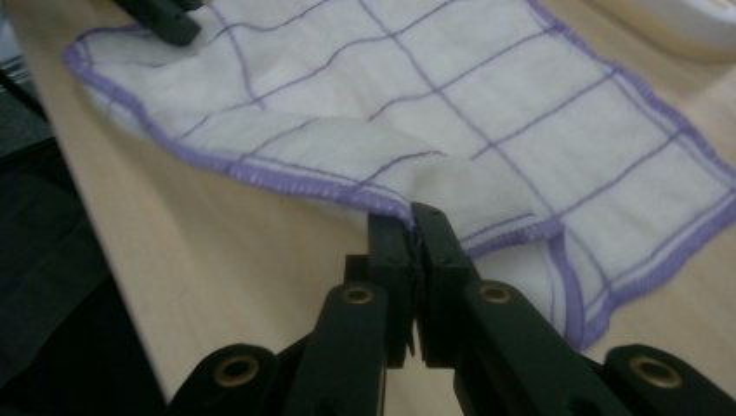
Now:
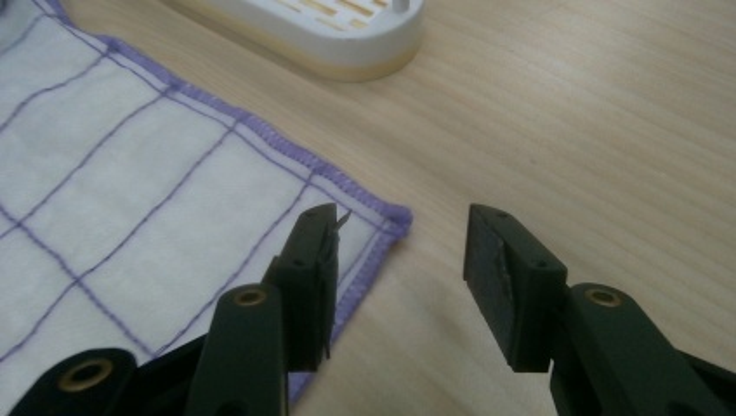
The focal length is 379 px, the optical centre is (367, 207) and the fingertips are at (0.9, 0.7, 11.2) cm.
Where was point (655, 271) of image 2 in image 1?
out of view
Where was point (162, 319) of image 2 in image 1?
[557, 195]
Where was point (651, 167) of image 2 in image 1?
out of view
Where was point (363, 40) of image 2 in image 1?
out of view
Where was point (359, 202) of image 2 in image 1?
[715, 166]
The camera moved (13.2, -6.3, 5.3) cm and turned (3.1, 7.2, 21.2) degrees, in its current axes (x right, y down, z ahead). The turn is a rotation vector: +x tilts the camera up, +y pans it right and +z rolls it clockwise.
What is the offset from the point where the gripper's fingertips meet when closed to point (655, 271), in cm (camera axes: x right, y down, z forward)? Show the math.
Match in image 1: out of view, so can't triangulate
Depth by eye: about 13.3 cm
Right of the camera = (x - centre x) * depth / focal length = (655 - 367) * 13.3 / 379 = 10.1 cm
Down from the camera = (y - centre y) * depth / focal length = (271 - 207) * 13.3 / 379 = 2.2 cm
From the fingertips = (right, down, depth) - fingertips = (10.1, 2.2, 13.3) - (0.9, 0.7, 11.2) = (9.2, 1.5, 2.1) cm
Would closing now pinch that exact spot? no
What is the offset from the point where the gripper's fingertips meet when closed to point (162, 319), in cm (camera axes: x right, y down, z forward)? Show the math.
Match in image 1: (557, 195)
Lens distortion: small
Corrected for the turn = (557, 195) rotated by (-3.1, -7.2, -21.2) degrees = (489, 159)
Shift in x = 489 - 162 = 327 px
Pixels from centre = 489 - 367 = 122 px
Depth = (focal length * move right - pixels from centre * move ahead) / shift = (379 * 13.2 - 122 * 5.3) / 327 = (5002.8 - 646.6) / 327 = 4356.2 / 327 = 13.3 cm
Right of the camera = (x - centre x) * depth / focal length = (162 - 367) * 13.3 / 379 = -7.2 cm
Down from the camera = (y - centre y) * depth / focal length = (319 - 207) * 13.3 / 379 = 3.9 cm
From the fingertips = (right, down, depth) - fingertips = (-7.2, 3.9, 13.3) - (0.9, 0.7, 11.2) = (-8.1, 3.2, 2.1) cm
Would closing now pinch that exact spot? no
